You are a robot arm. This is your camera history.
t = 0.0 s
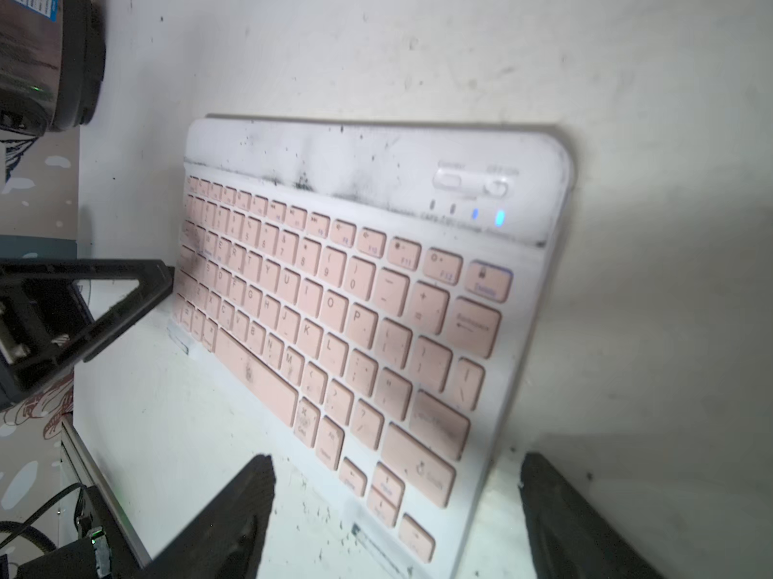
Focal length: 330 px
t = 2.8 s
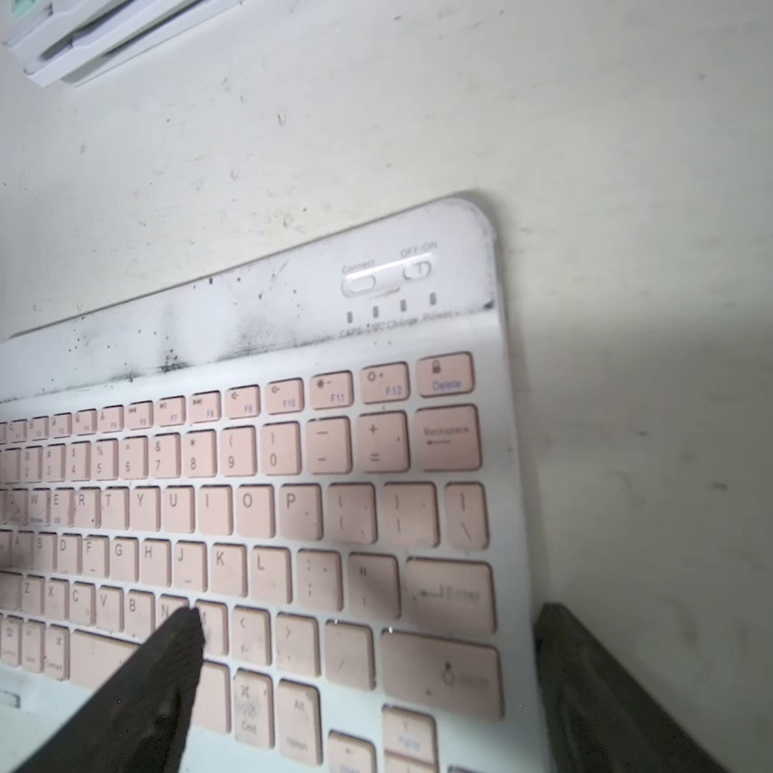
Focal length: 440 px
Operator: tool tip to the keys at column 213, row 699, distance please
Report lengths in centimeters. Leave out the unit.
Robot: 7.0
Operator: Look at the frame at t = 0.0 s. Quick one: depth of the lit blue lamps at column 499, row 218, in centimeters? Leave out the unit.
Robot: 10.2
